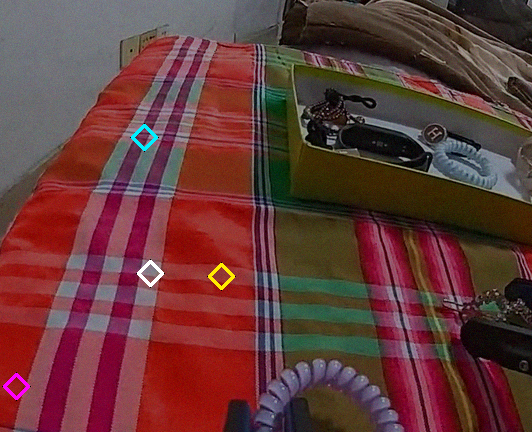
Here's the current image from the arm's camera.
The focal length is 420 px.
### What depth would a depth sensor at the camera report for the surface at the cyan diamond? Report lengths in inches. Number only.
10.2

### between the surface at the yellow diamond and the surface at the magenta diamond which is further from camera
surface at the yellow diamond

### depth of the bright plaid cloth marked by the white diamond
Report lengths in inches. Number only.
6.8

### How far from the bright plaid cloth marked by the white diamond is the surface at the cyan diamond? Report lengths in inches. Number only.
4.7

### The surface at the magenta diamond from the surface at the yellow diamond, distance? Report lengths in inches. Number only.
3.8

